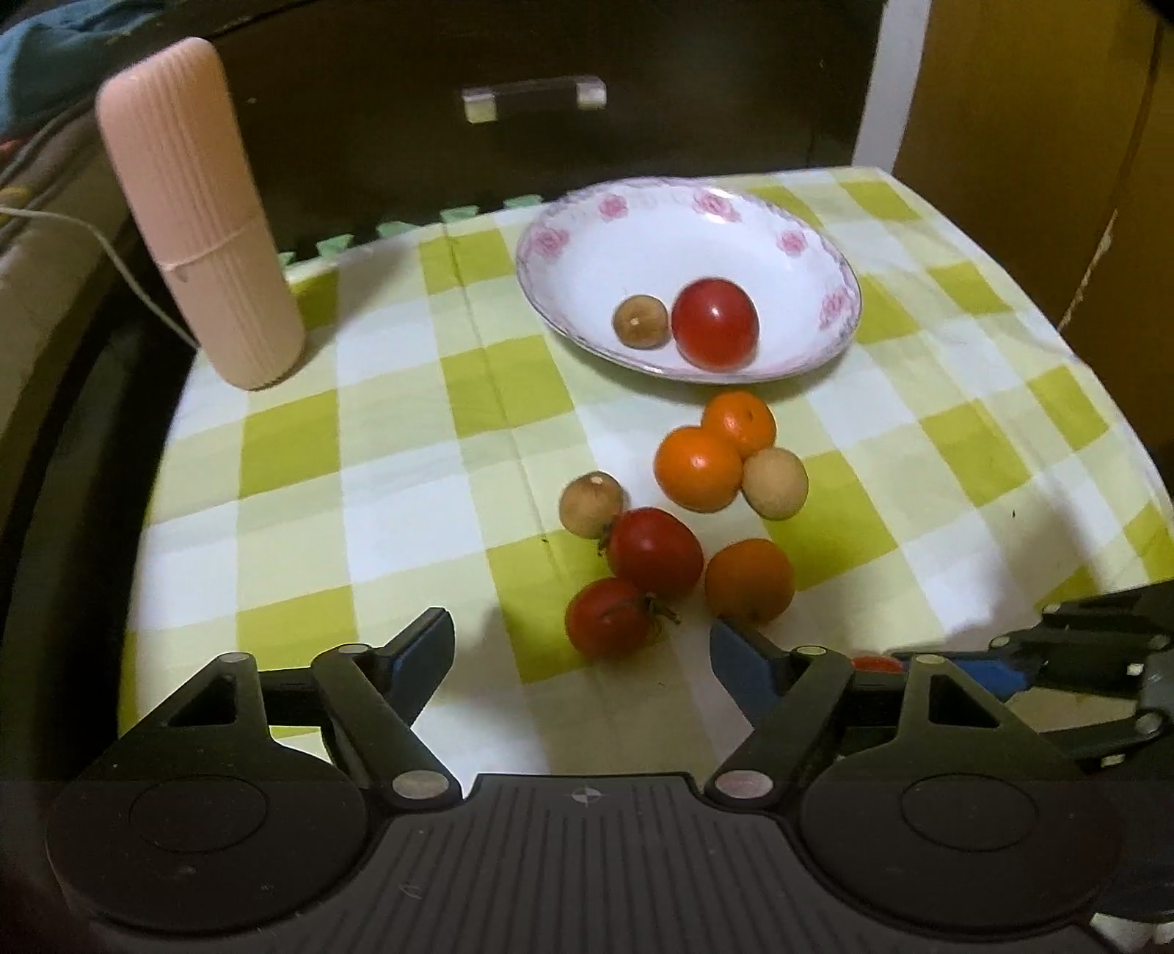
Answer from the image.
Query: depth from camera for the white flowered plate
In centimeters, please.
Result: 29.9
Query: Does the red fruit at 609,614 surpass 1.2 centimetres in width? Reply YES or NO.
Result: YES
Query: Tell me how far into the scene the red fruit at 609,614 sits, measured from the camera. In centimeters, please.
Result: 17.4
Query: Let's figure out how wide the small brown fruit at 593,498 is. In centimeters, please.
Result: 2.1
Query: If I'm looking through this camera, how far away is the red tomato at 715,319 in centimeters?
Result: 22.4
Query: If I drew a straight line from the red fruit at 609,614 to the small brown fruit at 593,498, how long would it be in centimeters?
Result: 4.4
